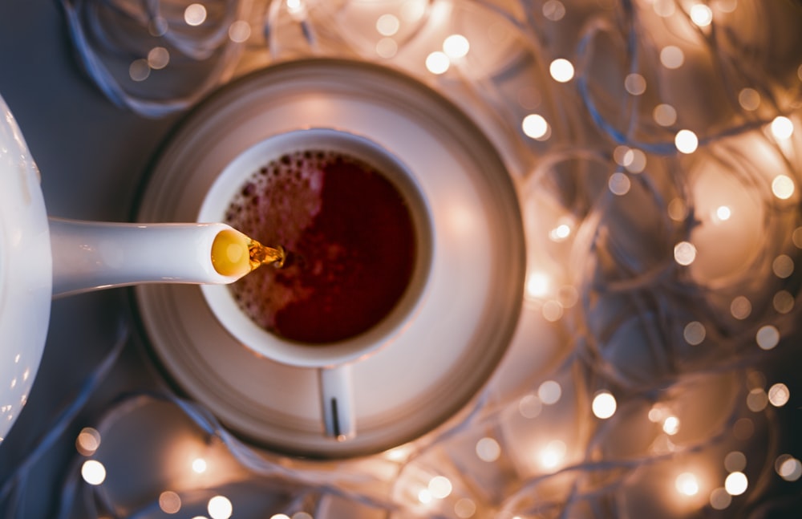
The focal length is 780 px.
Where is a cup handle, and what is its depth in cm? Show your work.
Pixel: (338, 402)
Edge pixels: (334, 366), (342, 440)
Size in pixels = sqrt((342 - 334)^2 + (440 - 366)^2) = 74 px
Real size ≈ 2.6 cm
Depth = focal length * real size / size in pixels = 780 * 2.6 / 74 = 27.4 cm
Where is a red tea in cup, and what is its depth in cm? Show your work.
Pixel: (325, 245)
Edge pixels: (317, 149), (331, 342)
Size in pixels = sqrt((331 - 317)^2 + (342 - 149)^2) = 194 px
Real size ≈ 7.5 cm
Depth = focal length * real size / size in pixels = 780 * 7.5 / 194 = 30.2 cm
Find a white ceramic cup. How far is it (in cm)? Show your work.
Pixel: (350, 347)
Edge pixels: (311, 128), (338, 439)
Size in pixels = sqrt((338 - 311)^2 + (439 - 128)^2) = 312 px
Real size ≈ 11.3 cm
Depth = focal length * real size / size in pixels = 780 * 11.3 / 312 = 28.2 cm
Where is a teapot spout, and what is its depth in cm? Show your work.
Pixel: (141, 255)
Edge pixels: (53, 257), (247, 252)
Size in pixels = sqrt((247 - 53)^2 + (257 - 252)^2) = 194 px
Real size ≈ 5.3 cm
Depth = focal length * real size / size in pixels = 780 * 5.3 / 194 = 21.3 cm
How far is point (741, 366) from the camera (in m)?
0.333
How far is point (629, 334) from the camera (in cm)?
33.4
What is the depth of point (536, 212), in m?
0.331
